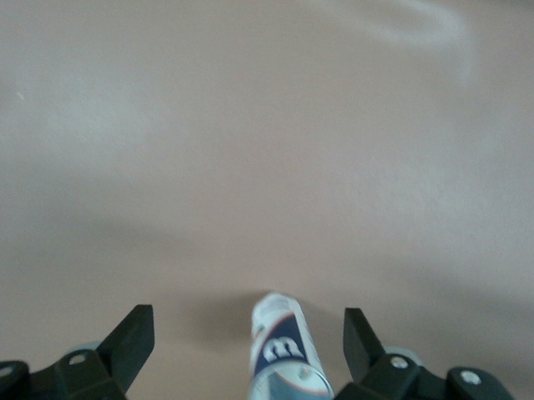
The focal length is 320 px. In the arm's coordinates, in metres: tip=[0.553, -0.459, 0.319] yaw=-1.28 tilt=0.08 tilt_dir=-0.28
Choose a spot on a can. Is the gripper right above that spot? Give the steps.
Can: at (286, 370)
Where the gripper would land: (254, 240)
Offset right in the image ≈ 0.028 m
Offset up in the image ≈ -0.090 m
Image right, in the arm's axes = (cos(yaw), sin(yaw)) = (cos(-1.28), sin(-1.28)) = (0.287, -0.958)
Image up, in the arm's axes = (-sin(yaw), cos(yaw)) = (0.958, 0.287)
Move = offset right × image right + offset up × image up = 0.028 × (0.287, -0.958) + (-0.090) × (0.958, 0.287) = (-0.078, -0.053) m
Goal = tip + move = (0.553, -0.459) + (-0.078, -0.053) = (0.475, -0.512) m
Length of the move = √((-0.078)² + (-0.053)²) = 0.094 m
Lined up (within 0.02 m)? 0.094 ≥ 0.02, so no
